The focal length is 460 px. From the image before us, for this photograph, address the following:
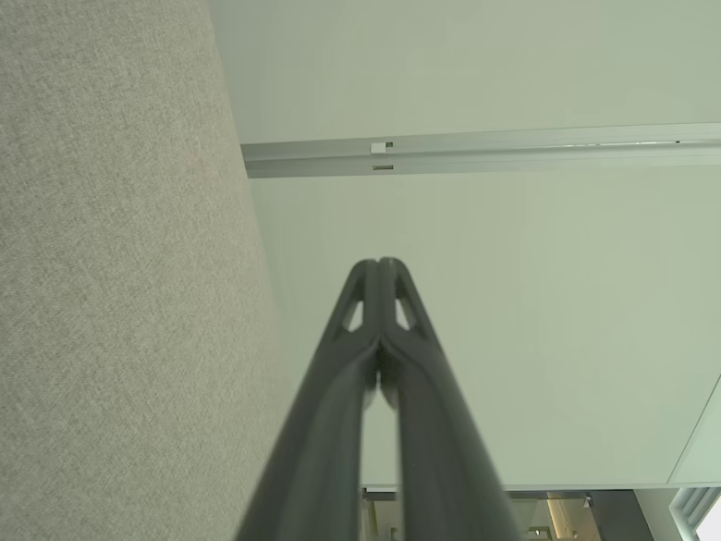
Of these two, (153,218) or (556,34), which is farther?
(556,34)

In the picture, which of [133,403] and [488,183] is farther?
[488,183]

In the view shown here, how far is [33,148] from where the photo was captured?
0.173 m

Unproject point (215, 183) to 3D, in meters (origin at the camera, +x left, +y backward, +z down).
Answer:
(0.110, -0.341, -0.067)

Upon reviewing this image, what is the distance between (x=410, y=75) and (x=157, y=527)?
622 millimetres

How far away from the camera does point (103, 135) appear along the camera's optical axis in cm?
21.2

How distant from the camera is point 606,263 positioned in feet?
2.714

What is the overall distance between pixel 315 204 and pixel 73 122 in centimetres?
61.5

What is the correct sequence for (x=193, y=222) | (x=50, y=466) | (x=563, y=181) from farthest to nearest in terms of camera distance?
(x=563, y=181)
(x=193, y=222)
(x=50, y=466)

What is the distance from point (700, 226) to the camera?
0.773m

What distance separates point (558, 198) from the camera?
0.763 meters

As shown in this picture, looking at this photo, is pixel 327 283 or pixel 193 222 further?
pixel 327 283

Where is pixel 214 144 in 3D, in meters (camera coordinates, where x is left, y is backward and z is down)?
(0.111, -0.340, -0.097)

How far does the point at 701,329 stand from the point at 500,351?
0.405m

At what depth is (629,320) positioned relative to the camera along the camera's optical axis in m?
0.898

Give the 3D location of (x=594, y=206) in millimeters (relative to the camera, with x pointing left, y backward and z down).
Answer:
(-407, -766, -112)

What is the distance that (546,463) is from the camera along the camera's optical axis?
1.173 metres

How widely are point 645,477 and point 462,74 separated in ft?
3.801

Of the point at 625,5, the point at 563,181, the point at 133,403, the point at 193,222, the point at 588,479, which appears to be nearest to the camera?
the point at 133,403

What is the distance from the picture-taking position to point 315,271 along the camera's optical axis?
34.88 inches

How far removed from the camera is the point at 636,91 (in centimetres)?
64.5

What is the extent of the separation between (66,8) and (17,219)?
96 mm

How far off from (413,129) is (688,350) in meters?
0.760
